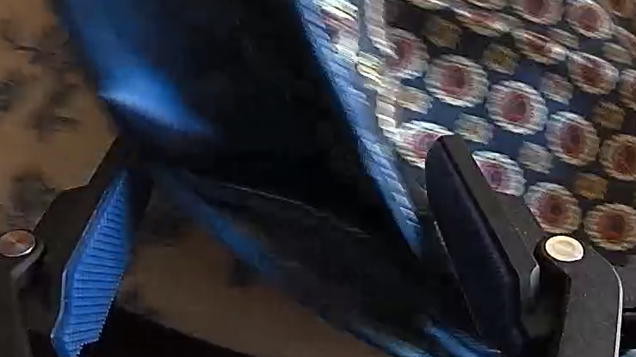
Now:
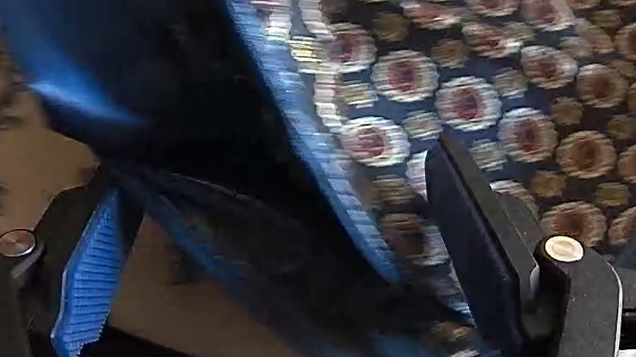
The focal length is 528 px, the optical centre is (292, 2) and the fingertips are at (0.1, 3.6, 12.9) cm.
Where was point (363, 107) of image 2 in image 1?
[418, 111]
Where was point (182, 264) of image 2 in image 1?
[237, 268]
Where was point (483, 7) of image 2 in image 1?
[529, 14]
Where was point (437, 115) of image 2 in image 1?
[488, 120]
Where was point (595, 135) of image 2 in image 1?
[634, 140]
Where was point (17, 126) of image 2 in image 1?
[71, 128]
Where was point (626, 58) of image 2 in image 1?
out of view
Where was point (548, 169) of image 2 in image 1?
[592, 172]
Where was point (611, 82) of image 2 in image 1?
out of view
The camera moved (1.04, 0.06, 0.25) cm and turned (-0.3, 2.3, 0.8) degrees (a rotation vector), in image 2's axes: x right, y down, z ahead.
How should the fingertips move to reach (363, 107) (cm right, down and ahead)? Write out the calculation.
In image 1: (418, 111)
Lens distortion: too large to triangulate
Depth by eye ~ 14.1 cm
Right of the camera = (x - centre x) * depth / focal length = (363 - 292) * 14.1 / 528 = 1.9 cm
Down from the camera = (y - centre y) * depth / focal length = (107 - 2) * 14.1 / 528 = 2.8 cm
From the fingertips = (right, down, depth) - fingertips = (1.9, 2.8, 14.1) - (0.1, 3.6, 12.9) = (1.8, -0.8, 1.2) cm
Between the fingers? maybe
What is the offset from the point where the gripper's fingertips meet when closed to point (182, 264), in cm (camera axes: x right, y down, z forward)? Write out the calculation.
In image 1: (237, 268)
Lens distortion: too large to triangulate
Depth by eye ~ 12.4 cm
Right of the camera ~ -2.9 cm
Down from the camera ~ 6.9 cm
From the fingertips = (right, down, depth) - fingertips = (-2.9, 6.9, 12.4) - (0.1, 3.6, 12.9) = (-3.0, 3.3, -0.5) cm
Between the fingers? no
